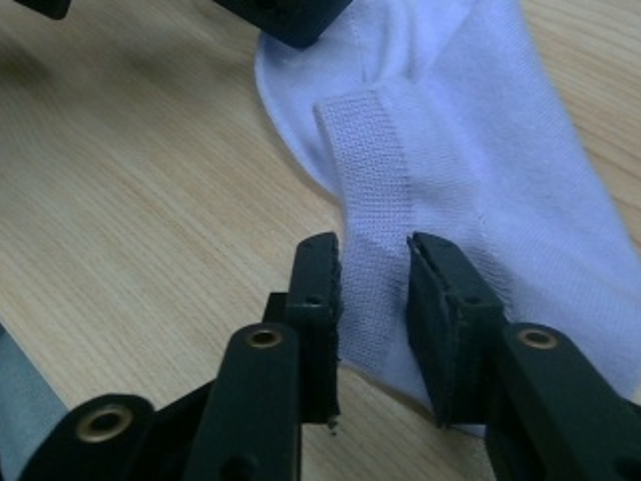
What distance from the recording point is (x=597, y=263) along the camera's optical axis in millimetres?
83

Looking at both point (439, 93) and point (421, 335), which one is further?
point (439, 93)

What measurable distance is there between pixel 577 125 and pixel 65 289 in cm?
15.5

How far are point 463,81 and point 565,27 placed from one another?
2.47 inches

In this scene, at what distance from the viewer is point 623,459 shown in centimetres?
4.5

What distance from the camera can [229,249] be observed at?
0.406 feet

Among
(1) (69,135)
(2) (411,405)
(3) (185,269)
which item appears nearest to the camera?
(2) (411,405)

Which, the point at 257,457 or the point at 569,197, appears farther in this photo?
the point at 569,197

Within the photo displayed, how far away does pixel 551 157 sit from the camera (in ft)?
0.299

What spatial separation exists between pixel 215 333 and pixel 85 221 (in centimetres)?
5.6

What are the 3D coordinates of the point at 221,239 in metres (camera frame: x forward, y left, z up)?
(0.125, 0.028, 0.000)

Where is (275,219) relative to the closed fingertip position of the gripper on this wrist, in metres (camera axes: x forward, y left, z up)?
(0.013, 0.026, 0.012)

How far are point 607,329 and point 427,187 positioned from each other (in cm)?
4.3

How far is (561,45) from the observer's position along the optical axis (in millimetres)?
134

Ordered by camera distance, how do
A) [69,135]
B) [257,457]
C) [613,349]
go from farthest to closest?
[69,135]
[613,349]
[257,457]

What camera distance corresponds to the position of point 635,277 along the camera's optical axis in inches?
3.24

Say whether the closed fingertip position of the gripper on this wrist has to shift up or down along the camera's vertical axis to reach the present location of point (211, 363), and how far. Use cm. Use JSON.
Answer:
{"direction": "down", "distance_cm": 2.5}

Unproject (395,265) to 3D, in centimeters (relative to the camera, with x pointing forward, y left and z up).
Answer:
(9.4, -1.6, -0.5)

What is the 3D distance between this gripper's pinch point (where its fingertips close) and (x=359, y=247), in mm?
18

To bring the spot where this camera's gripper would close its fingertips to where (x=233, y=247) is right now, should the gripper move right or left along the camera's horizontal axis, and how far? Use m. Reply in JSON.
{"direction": "left", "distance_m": 0.037}

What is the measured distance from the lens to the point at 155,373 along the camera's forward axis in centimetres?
11.4

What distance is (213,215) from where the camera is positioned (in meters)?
0.129

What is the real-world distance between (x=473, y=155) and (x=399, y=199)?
2.1 cm

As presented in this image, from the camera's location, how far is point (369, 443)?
10.0cm

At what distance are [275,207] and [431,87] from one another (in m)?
0.053

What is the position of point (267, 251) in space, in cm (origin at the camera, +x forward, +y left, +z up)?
(12.2, 1.5, -0.3)

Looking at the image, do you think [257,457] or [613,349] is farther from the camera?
[613,349]
